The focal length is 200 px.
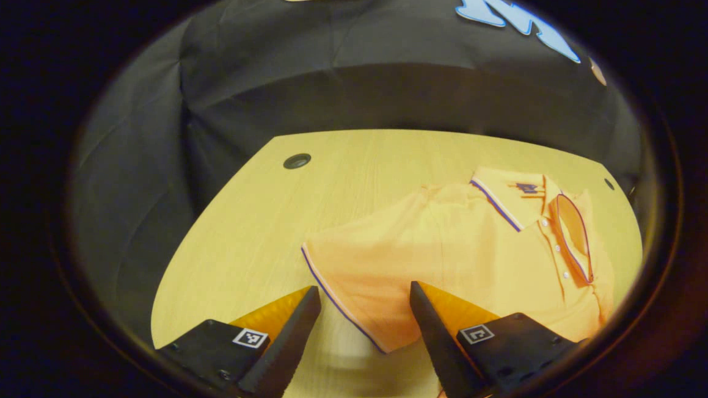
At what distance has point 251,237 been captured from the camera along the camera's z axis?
20.9 cm

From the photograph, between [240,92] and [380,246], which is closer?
[380,246]

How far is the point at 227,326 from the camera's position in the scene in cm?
6.0

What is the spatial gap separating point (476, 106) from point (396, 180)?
0.984ft

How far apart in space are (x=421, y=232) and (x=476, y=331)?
13.5 cm

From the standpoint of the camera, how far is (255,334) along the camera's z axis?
0.201 feet

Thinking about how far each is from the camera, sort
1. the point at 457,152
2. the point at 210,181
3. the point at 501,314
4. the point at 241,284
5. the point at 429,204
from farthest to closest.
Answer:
the point at 210,181, the point at 457,152, the point at 429,204, the point at 241,284, the point at 501,314

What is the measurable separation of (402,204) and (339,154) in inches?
7.21

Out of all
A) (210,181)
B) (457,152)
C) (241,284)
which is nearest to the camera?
(241,284)

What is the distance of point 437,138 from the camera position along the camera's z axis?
0.367 m

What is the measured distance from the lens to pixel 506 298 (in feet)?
0.359

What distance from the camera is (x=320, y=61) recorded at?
31.1cm

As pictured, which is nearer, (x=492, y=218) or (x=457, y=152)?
(x=492, y=218)

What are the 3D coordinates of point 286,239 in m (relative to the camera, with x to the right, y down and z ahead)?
(-0.074, 0.050, 0.201)

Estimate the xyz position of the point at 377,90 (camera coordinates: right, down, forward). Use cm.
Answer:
(4.6, -26.4, 35.5)

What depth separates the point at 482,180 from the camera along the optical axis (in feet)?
0.735

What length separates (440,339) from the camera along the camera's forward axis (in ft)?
0.212

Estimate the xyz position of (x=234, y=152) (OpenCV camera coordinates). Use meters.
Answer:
(-0.381, -0.166, 0.521)

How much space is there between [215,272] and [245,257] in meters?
0.046

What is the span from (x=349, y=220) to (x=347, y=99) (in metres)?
0.322

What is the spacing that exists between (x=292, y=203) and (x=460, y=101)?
0.407 meters

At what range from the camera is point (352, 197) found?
250 millimetres

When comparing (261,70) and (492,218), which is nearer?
(492,218)
